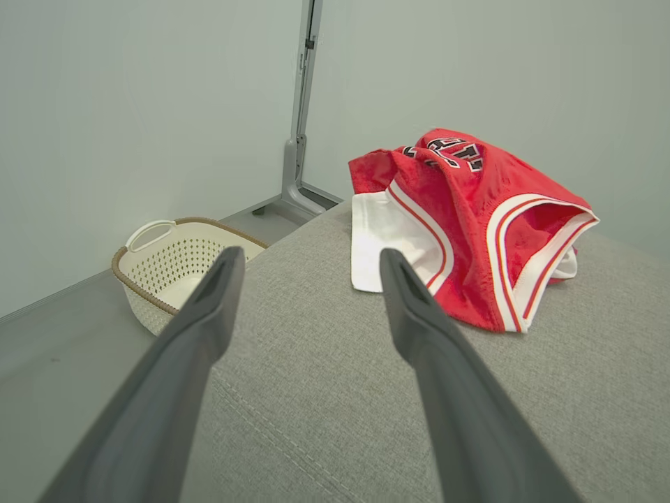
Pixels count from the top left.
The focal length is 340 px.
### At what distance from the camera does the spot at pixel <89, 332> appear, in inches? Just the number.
23.8

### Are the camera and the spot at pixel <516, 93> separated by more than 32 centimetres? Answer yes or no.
Yes

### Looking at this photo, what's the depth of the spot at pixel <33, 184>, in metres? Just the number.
0.473

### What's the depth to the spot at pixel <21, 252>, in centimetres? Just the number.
49.9

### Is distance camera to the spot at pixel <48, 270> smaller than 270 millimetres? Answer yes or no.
No

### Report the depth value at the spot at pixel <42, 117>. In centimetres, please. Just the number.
44.9

